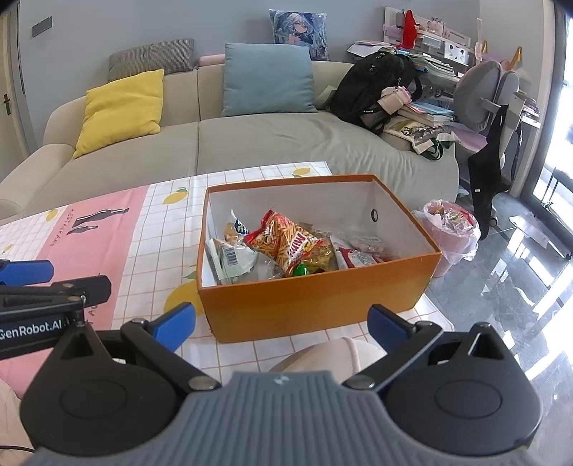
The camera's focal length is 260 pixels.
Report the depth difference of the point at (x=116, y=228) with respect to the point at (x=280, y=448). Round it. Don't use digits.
fifty centimetres

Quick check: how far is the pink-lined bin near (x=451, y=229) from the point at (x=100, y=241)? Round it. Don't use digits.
one hundred four centimetres

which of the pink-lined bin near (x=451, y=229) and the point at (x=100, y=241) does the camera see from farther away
the pink-lined bin near (x=451, y=229)

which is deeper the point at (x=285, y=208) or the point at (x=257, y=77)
the point at (x=257, y=77)

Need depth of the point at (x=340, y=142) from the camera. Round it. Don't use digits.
eighty-eight centimetres

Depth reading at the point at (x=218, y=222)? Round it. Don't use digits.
forty-seven centimetres

